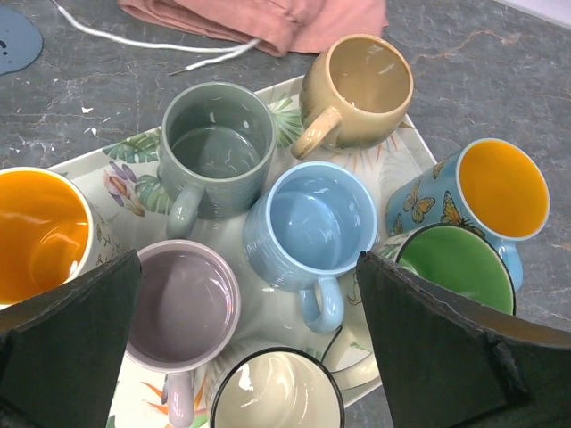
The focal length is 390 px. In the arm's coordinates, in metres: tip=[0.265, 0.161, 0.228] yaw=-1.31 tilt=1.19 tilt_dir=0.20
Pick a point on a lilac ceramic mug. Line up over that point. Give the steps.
Lilac ceramic mug: at (186, 316)
Going straight down, the gripper lands at: (214, 301)
Gap right in the image: about -0.024 m
Gap up in the image: about -0.013 m
Image right, in the arm's axes = (cos(yaw), sin(yaw)) = (cos(-1.31), sin(-1.31)) = (0.258, -0.966)
Image up, in the arm's axes = (-sin(yaw), cos(yaw)) = (0.966, 0.258)
Move = gap right * image right + gap up * image up = -0.024 * (0.258, -0.966) + (-0.013) * (0.966, 0.258) = (-0.019, 0.020) m
Goal = tip + move = (0.265, 0.161) + (-0.019, 0.020) = (0.246, 0.181) m
Length of the move = sqrt((-0.019)^2 + 0.020^2) = 0.028 m
Lined up before moving (within 0.02 m)? 0.028 >= 0.02, so no
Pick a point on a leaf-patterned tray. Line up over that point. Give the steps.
Leaf-patterned tray: at (112, 173)
Going straight down, the gripper lands at: (214, 301)
Gap right in the image: about -0.100 m
Gap up in the image: about 0.120 m
Image right, in the arm's axes = (cos(yaw), sin(yaw)) = (cos(-1.31), sin(-1.31)) = (0.258, -0.966)
Image up, in the arm's axes = (-sin(yaw), cos(yaw)) = (0.966, 0.258)
Move = gap right * image right + gap up * image up = -0.100 * (0.258, -0.966) + 0.120 * (0.966, 0.258) = (0.090, 0.128) m
Goal = tip + move = (0.265, 0.161) + (0.090, 0.128) = (0.355, 0.289) m
Length of the move = sqrt(0.090^2 + 0.128^2) = 0.156 m
Lined up before moving (within 0.02 m)? 0.156 >= 0.02, so no
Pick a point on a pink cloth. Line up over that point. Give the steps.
Pink cloth: at (299, 26)
Going straight down, the gripper lands at: (214, 301)
Gap right in the image: about 0.079 m
Gap up in the image: about 0.283 m
Image right, in the arm's axes = (cos(yaw), sin(yaw)) = (cos(-1.31), sin(-1.31)) = (0.258, -0.966)
Image up, in the arm's axes = (-sin(yaw), cos(yaw)) = (0.966, 0.258)
Move = gap right * image right + gap up * image up = 0.079 * (0.258, -0.966) + 0.283 * (0.966, 0.258) = (0.294, -0.003) m
Goal = tip + move = (0.265, 0.161) + (0.294, -0.003) = (0.559, 0.158) m
Length of the move = sqrt(0.294^2 + (-0.003)^2) = 0.294 m
Lined up before moving (within 0.02 m)? 0.294 >= 0.02, so no
